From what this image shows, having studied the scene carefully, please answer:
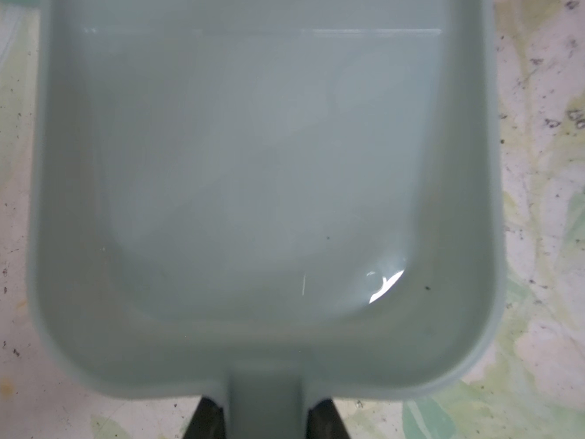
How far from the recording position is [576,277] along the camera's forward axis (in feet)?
0.524

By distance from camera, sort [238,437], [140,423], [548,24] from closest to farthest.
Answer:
1. [238,437]
2. [548,24]
3. [140,423]

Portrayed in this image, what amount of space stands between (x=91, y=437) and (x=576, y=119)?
0.327 meters

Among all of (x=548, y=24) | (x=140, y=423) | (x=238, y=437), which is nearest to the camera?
(x=238, y=437)

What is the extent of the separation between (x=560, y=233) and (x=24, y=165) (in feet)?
1.066

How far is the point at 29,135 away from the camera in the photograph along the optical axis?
19.0 cm

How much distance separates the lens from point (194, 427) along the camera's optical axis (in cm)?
6.9

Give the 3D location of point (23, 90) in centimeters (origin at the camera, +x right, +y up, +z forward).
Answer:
(-19.1, 8.6, 19.0)

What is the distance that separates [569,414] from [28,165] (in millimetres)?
344

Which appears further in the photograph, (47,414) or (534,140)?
(47,414)

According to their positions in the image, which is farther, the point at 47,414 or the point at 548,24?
the point at 47,414

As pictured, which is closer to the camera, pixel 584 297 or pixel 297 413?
pixel 297 413

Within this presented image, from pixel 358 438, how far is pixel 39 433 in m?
0.211

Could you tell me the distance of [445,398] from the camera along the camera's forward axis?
0.166m

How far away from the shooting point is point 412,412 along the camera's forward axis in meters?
0.168

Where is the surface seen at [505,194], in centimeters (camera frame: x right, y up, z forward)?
(10.8, 1.3, 16.2)

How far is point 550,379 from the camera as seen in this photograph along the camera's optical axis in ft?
0.531

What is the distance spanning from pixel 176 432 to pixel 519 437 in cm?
18.7

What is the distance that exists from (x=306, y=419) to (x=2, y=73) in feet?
0.925

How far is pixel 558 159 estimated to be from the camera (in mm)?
159

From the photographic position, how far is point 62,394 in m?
0.190

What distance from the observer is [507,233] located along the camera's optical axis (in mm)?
162

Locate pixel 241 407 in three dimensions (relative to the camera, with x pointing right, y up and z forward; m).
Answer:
(-0.013, -0.044, 0.075)
